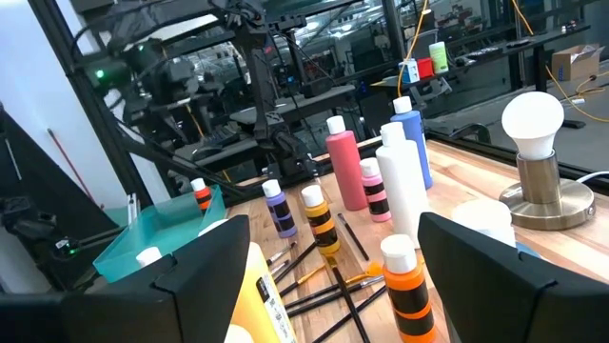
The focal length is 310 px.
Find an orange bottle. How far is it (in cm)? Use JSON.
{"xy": [402, 268], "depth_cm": 24.7}
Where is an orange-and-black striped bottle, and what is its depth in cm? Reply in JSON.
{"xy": [318, 211], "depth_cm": 41.8}
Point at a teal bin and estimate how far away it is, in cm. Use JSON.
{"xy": [169, 223], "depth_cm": 74.1}
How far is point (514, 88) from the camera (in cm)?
357.1
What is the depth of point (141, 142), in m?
0.718
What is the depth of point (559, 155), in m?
2.241
